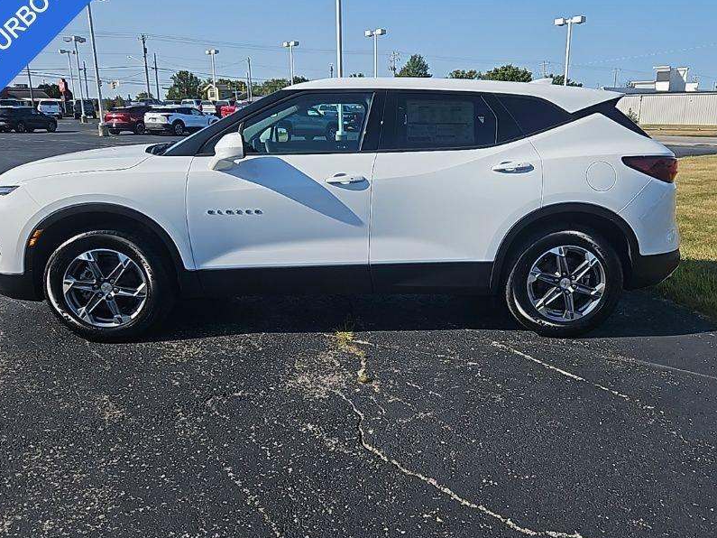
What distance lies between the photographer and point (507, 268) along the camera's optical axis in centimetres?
423

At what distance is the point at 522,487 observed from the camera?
2.67 meters

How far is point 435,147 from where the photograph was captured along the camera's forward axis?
161 inches

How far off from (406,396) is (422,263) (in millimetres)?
1024

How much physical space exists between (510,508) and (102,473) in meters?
1.80

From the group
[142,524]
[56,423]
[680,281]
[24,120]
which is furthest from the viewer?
[24,120]

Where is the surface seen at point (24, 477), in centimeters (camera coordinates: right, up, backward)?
(-147, -92, -277)

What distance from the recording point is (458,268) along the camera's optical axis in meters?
4.16

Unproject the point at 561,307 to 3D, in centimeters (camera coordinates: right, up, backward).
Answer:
(145, -27, -429)

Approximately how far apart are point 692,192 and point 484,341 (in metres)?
8.80

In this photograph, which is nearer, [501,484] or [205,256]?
[501,484]

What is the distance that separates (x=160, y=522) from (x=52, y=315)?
272 cm

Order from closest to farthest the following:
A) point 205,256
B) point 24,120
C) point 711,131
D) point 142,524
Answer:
point 142,524 < point 205,256 < point 24,120 < point 711,131

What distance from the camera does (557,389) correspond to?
355cm

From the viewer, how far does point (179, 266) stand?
410 cm

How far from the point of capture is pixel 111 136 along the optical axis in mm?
29967

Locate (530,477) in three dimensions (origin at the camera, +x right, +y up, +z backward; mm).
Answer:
(775, -937, -2735)

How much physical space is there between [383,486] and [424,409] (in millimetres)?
733

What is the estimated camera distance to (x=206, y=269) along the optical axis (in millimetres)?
4102

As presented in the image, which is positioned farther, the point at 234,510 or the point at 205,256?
the point at 205,256

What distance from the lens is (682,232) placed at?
7.57 metres

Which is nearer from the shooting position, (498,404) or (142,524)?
(142,524)

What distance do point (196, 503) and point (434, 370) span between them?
172cm
